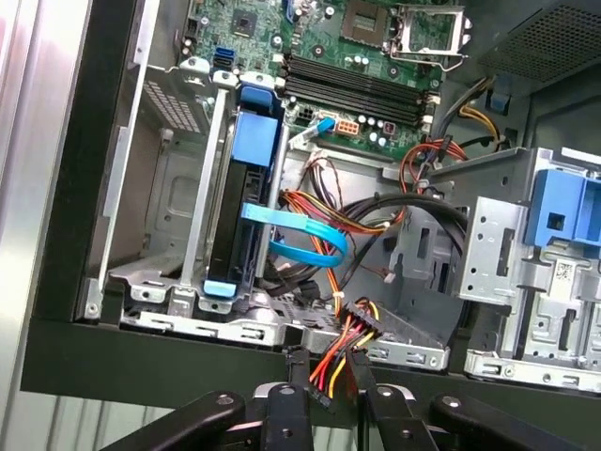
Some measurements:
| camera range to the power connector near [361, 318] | 19.9 cm |
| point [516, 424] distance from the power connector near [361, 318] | 10.5 cm |
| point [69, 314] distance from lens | 17.5 cm |
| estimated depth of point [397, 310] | 37.3 cm |
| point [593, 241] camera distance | 22.0 cm |
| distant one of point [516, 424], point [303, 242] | point [303, 242] |
